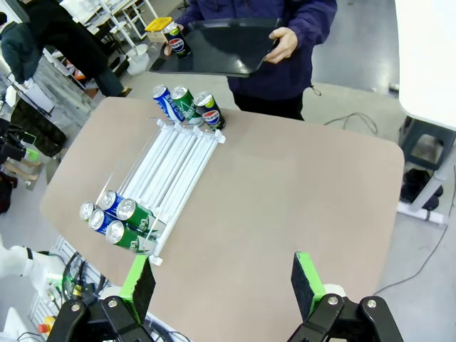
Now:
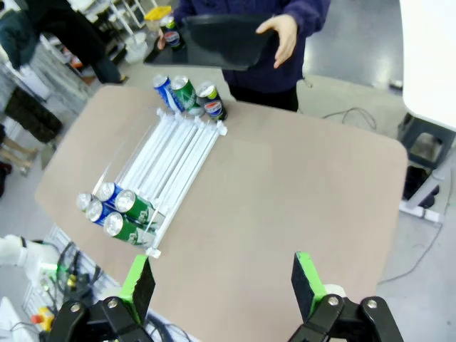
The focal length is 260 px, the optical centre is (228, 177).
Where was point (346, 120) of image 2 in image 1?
[347, 125]
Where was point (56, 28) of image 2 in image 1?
[58, 40]
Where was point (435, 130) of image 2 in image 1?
[435, 131]
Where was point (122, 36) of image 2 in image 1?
[123, 48]
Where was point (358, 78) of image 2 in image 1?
[358, 82]
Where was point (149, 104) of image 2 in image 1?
[150, 115]
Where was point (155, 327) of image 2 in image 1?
[159, 335]
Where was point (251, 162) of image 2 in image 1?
[249, 169]
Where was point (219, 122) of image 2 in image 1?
[217, 130]
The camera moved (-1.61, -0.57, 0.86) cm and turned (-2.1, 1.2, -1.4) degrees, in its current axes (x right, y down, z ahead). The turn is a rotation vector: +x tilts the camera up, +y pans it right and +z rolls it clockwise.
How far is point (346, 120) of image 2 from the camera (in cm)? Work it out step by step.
In image 1: (347, 125)
Lens distortion: too large to triangulate
Depth by eye ≈ 159.4 cm
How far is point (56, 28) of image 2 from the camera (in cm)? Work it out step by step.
In image 1: (58, 40)
Lens distortion: too large to triangulate
Depth by eye ≈ 157.6 cm
